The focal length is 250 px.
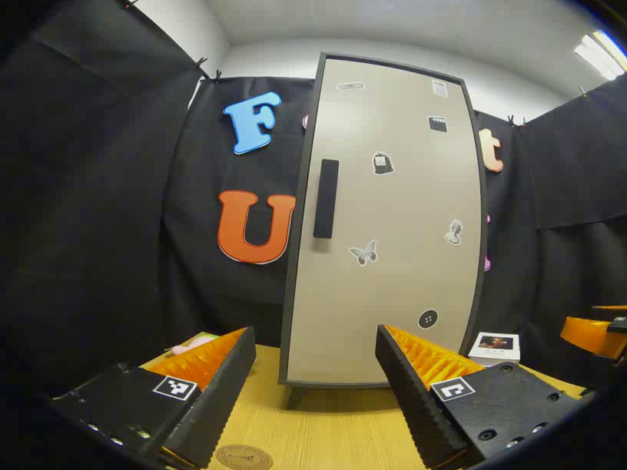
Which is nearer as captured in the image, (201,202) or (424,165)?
(424,165)

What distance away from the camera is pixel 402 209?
413 millimetres

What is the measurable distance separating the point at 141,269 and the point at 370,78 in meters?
1.001

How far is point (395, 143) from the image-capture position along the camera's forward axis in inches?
16.57

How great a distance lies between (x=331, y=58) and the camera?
1.495ft

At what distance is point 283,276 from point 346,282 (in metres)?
0.474

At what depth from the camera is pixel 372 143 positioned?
0.421 metres

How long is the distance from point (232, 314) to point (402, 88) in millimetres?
966

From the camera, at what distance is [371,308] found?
40.7 centimetres

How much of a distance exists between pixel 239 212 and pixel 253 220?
2.69 inches

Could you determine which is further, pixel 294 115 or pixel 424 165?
pixel 294 115

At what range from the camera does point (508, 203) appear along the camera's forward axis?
887mm

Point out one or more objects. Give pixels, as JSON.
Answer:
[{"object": "bench", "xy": [326, 434]}]

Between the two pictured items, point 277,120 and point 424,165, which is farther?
point 277,120

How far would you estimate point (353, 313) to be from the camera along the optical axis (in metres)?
0.407

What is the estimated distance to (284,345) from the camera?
40.6cm

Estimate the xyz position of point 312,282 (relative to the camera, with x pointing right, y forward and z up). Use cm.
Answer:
(-0.2, 41.0, -9.1)

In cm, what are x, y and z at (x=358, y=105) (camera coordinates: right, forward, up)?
(9.0, 42.8, 29.6)
